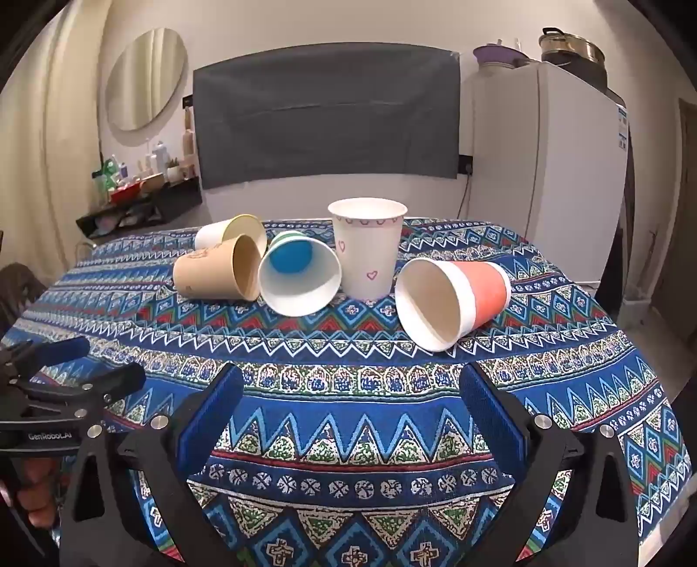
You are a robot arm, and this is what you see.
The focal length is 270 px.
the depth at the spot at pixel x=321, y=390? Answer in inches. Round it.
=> Roughly 7 inches.
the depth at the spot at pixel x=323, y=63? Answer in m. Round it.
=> Roughly 0.80 metres.
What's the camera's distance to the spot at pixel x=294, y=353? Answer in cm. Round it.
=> Roughly 20 centimetres.
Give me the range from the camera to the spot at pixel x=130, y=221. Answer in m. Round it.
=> Roughly 0.86 metres.
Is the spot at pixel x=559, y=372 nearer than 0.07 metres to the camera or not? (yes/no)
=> No.
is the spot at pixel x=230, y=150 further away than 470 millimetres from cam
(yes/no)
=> Yes.
